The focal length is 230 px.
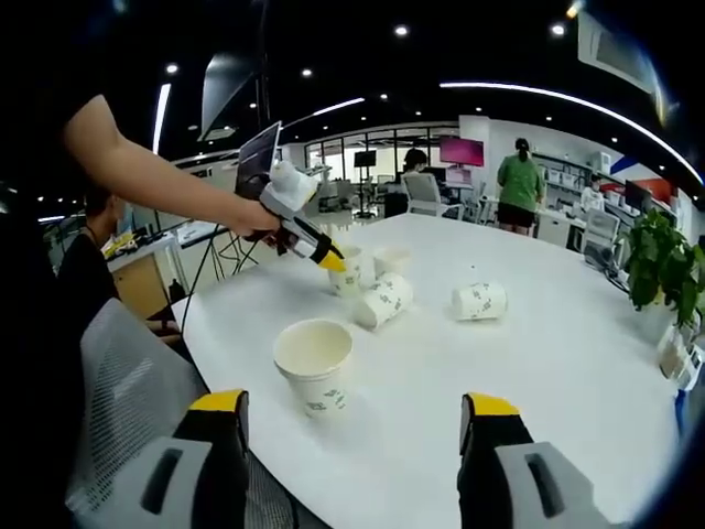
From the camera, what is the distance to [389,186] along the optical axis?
14.198 ft

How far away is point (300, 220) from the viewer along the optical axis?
1.258 ft

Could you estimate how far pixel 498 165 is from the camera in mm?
3603

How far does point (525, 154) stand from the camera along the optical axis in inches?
62.12

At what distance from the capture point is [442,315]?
0.379 m

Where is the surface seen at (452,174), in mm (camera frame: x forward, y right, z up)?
(2645, 1309, 1468)

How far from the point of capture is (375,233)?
87.3 centimetres

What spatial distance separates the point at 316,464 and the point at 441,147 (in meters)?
3.189

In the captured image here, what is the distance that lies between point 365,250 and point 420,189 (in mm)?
1754

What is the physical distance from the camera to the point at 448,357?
291 mm

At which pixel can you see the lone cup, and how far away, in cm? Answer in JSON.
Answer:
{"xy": [313, 362], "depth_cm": 19.9}

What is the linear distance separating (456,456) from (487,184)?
5.053 metres

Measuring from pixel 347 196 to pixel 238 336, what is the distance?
5197 mm

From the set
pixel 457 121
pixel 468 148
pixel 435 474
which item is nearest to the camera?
pixel 435 474

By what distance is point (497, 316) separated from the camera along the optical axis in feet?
1.096

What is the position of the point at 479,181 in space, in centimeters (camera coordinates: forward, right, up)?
(390.1, 257.2, 211.7)

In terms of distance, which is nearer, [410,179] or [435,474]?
[435,474]

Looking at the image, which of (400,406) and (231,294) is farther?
(231,294)
